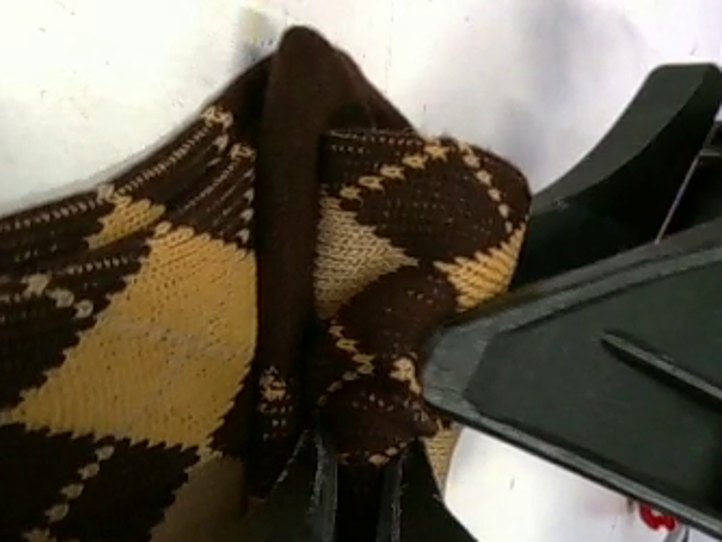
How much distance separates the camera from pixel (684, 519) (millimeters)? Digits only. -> 149
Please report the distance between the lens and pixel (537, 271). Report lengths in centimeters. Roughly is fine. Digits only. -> 19
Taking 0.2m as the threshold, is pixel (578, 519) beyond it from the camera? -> Yep.
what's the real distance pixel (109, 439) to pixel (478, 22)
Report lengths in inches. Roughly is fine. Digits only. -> 6
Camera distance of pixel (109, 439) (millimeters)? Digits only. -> 115
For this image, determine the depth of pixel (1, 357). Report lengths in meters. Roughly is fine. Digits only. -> 0.10
